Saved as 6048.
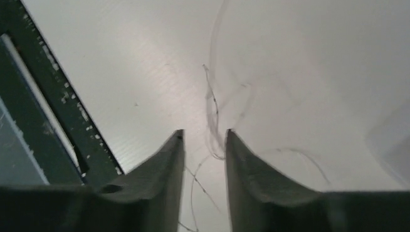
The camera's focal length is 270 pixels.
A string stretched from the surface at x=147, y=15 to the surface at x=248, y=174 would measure 26.6 centimetres.
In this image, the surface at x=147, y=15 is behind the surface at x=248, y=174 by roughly 21.6 centimetres.
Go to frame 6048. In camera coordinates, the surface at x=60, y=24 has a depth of 34.6 centimetres.
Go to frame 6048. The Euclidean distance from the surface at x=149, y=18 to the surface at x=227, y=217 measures 24.2 centimetres.
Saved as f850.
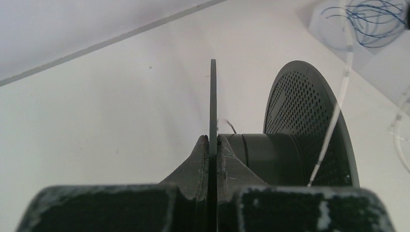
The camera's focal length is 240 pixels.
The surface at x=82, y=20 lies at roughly 51.8 centimetres from the camera.
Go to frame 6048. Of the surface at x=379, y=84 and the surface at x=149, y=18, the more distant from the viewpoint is the surface at x=149, y=18.
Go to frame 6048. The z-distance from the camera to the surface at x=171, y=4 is 29.1 centimetres.
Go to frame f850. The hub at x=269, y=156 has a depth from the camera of 17.1 centimetres.
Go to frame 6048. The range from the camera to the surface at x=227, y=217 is 31.0 centimetres.
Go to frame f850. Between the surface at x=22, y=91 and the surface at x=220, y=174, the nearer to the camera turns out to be the surface at x=220, y=174.
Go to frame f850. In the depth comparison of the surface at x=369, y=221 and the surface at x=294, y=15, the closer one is the surface at x=369, y=221.
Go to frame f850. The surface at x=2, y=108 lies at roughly 52.3 centimetres from the camera.
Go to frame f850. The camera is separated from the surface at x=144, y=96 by 48.8 centimetres.
